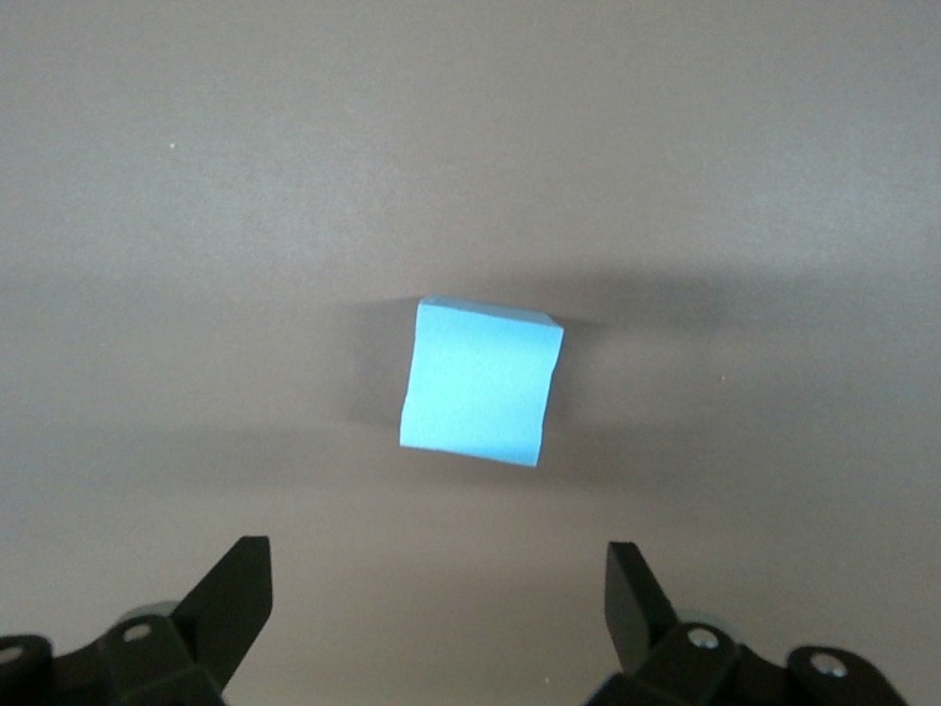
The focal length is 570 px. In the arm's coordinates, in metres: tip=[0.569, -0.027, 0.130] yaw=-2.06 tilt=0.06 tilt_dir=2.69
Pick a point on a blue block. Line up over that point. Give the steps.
Blue block: at (485, 359)
Where the gripper would land: (455, 440)
Gap right in the picture ≈ 0.017 m
Gap up in the picture ≈ 0.052 m
Picture right, in the arm's axes = (cos(yaw), sin(yaw)) = (cos(-2.06), sin(-2.06)) = (-0.470, -0.883)
Picture up, in the arm's axes = (-sin(yaw), cos(yaw)) = (0.883, -0.470)
Move = gap right × picture right + gap up × picture up = 0.017 × (-0.470, -0.883) + 0.052 × (0.883, -0.470) = (0.038, -0.039) m
Target = tip + move = (0.569, -0.027) + (0.038, -0.039) = (0.607, -0.066) m
Distance to move = √(0.038² + (-0.039)²) = 0.054 m
Lined up before the move (within 0.02 m)? 0.054 ≥ 0.02, so no
